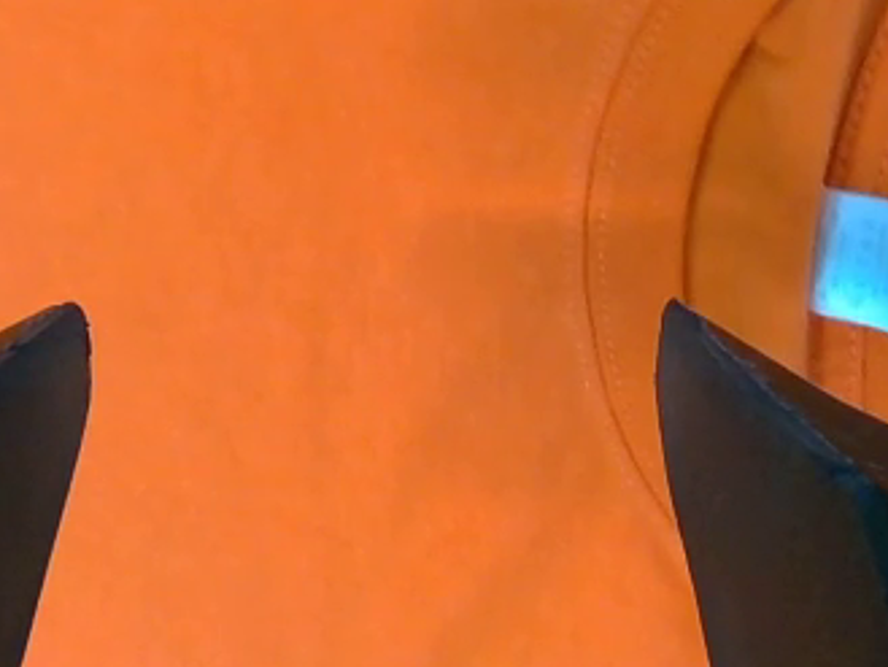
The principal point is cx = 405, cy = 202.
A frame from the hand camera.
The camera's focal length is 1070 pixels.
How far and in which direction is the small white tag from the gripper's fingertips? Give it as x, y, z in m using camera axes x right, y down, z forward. (0.097, -0.012, 0.058)
